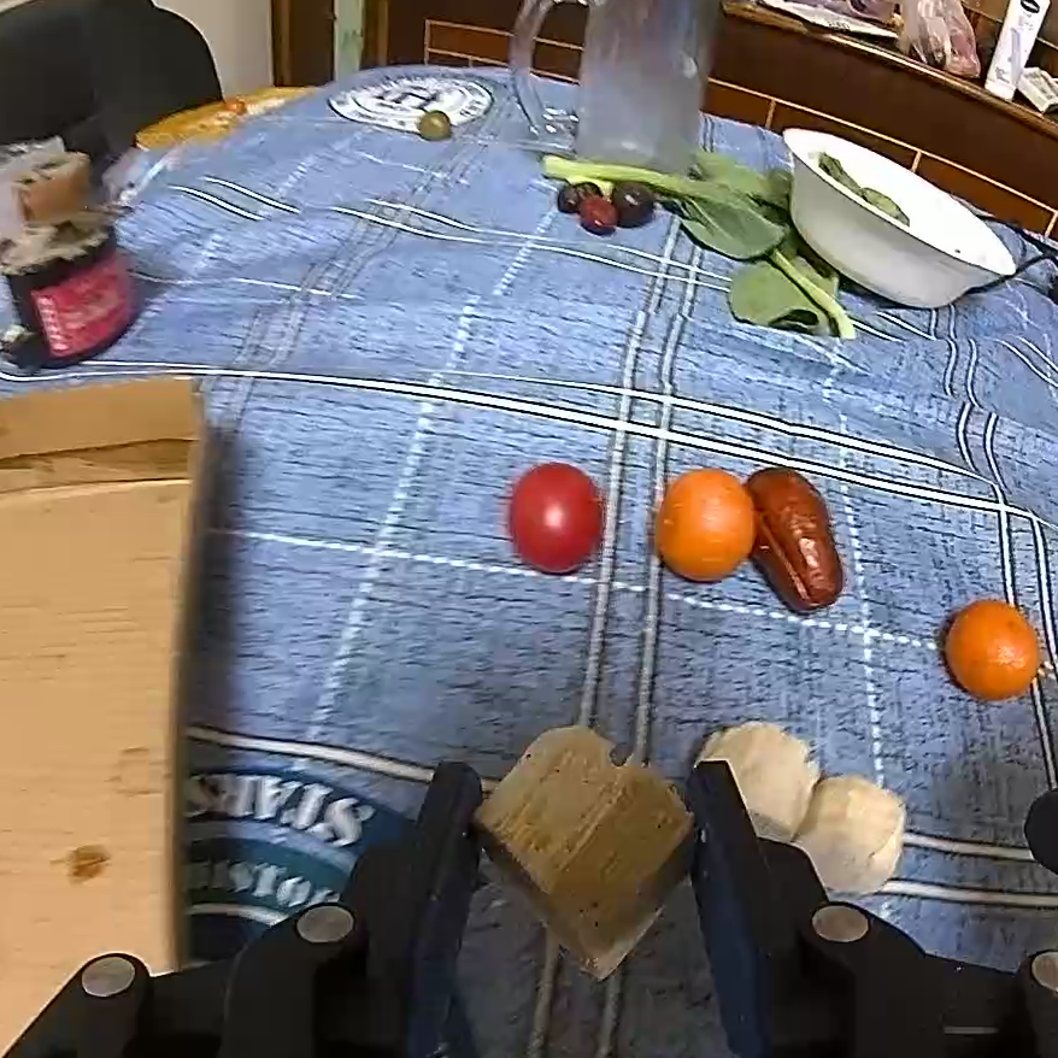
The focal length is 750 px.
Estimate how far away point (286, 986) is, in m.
0.067
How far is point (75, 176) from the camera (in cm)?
21.0
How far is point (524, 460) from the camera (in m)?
0.254
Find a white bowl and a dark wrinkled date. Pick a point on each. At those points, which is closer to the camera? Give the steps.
White bowl: at (928, 260), depth: about 32.4 cm
Dark wrinkled date: at (794, 554), depth: about 21.7 cm
Compare the depths: 21.7 < 32.4
Answer: dark wrinkled date
